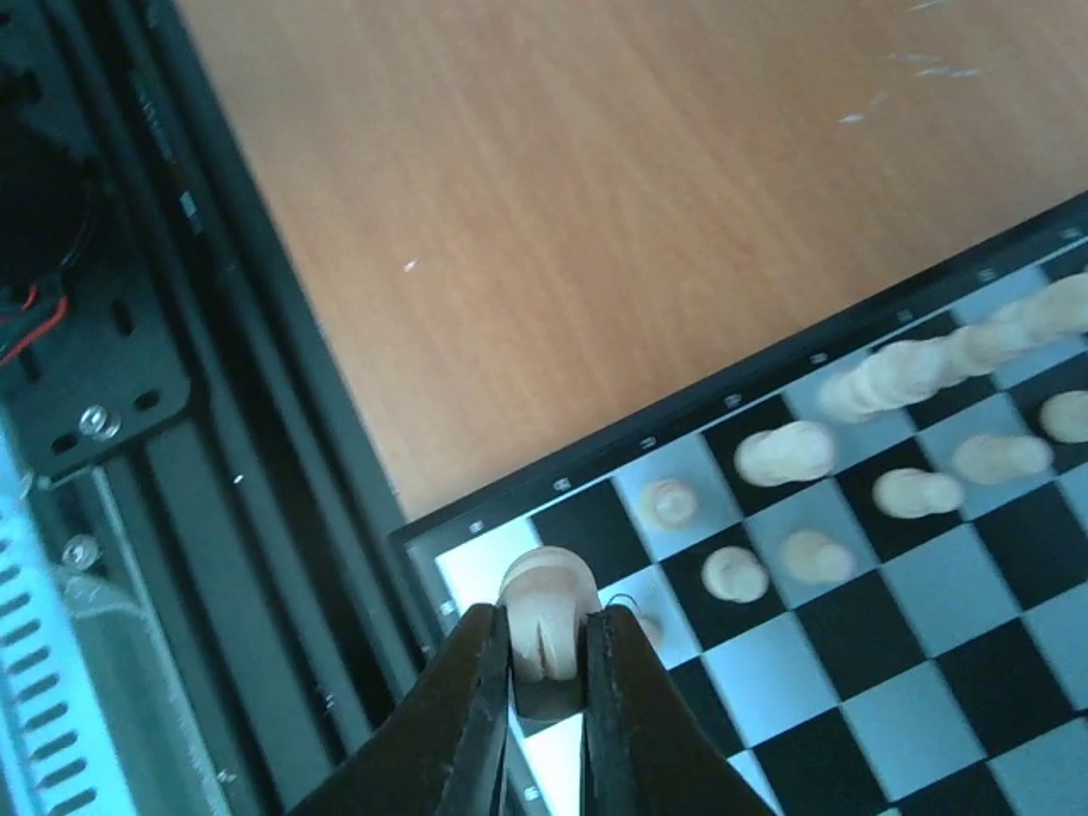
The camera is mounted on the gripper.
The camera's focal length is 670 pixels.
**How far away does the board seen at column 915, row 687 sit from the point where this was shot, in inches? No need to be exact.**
8 inches

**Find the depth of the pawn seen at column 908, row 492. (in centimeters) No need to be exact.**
20 centimeters

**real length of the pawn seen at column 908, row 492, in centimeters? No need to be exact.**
3 centimeters

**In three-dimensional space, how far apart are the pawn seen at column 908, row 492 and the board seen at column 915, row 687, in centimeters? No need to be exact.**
6 centimeters

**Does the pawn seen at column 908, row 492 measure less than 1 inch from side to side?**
Yes

